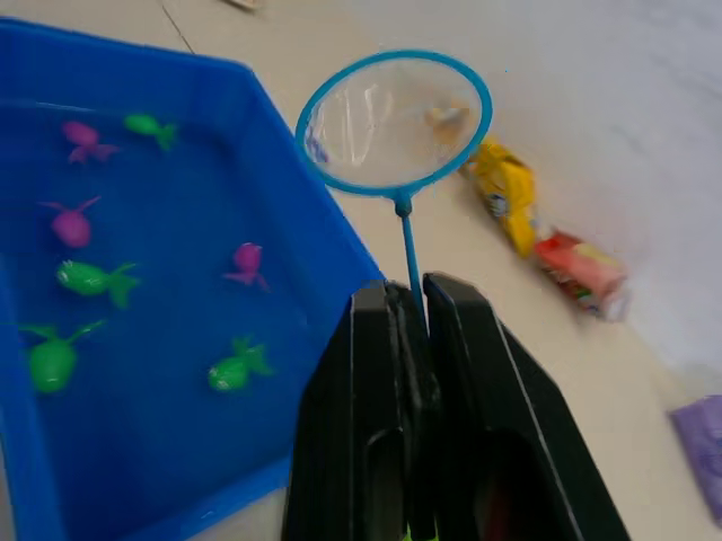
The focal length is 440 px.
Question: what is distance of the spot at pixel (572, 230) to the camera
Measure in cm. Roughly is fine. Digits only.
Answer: 61

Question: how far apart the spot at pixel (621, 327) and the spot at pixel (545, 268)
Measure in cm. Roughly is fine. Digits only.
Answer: 13

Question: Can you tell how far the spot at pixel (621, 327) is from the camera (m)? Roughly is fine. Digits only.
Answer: 0.56

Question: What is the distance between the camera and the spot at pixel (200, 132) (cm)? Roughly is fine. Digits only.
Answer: 36

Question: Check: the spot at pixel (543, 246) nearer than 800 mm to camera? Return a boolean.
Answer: True

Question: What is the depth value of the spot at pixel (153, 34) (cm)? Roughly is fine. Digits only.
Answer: 44

